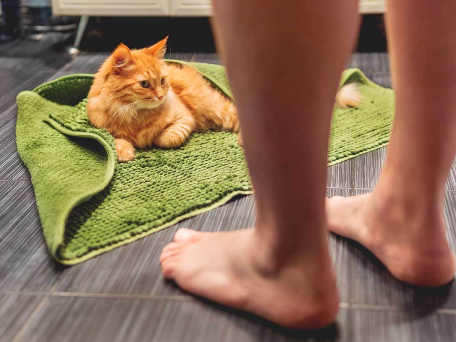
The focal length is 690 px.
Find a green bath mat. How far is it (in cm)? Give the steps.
Location: (155, 176)
Edge pixels: (32, 181), (390, 127)
Apparent size = √((390 - 32)² + (181 - 127)²) = 362 px
Physical size ≈ 61.8 cm
Distance = focal length × physical size / apparent size = 690 × 61.8 / 362 = 117.8 cm
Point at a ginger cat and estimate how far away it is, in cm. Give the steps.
Location: (161, 100)
Edge pixels: (88, 97), (355, 104)
Apparent size = √((355 - 88)² + (104 - 97)²) = 267 px
Physical size ≈ 49.1 cm
Distance = focal length × physical size / apparent size = 690 × 49.1 / 267 = 126.9 cm
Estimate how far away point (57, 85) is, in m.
1.380
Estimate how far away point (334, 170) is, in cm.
118.2
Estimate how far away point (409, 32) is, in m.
0.839
